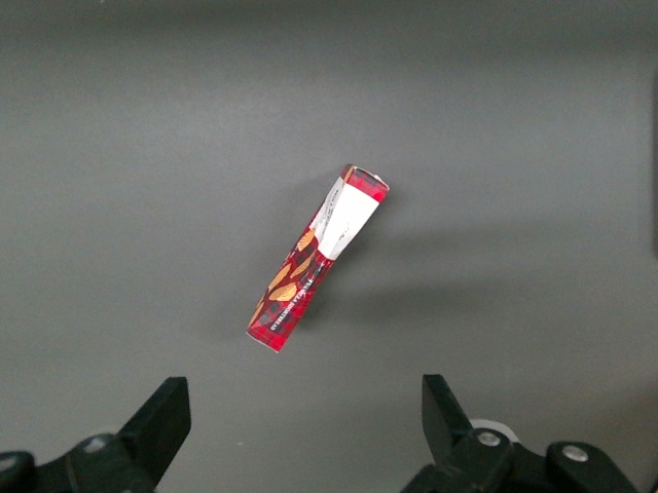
**Question:** Am I right that the point at 480,77 is closer to the camera than the red cookie box at pixel 319,257, or not? Reply YES or NO.
**Answer:** NO

**Question:** Am I right that the point at 511,405 is closer to the camera than the point at 630,54, or not? Reply YES or NO.
**Answer:** NO

**Question:** Could you check if the point at 277,235 is closer to the camera than 1 m? Reply YES or NO.
**Answer:** YES

**Question:** The point at 480,77 to the red cookie box at pixel 319,257, how far?
**Answer:** about 0.290 m

**Question:** What is the direct line distance between the point at 253,457 and the point at 511,405?
**Answer:** about 0.372 m

**Question:** Any idea how far the point at 564,365 is from the point at 371,383?
**Answer:** about 0.265 m

**Question:** Please report the distance between the lens and the point at 371,383.
**Answer:** about 0.545 m

**Question:** Judging from the image, how far is the point at 630,54 from the point at 277,235?
**Answer:** about 0.468 m

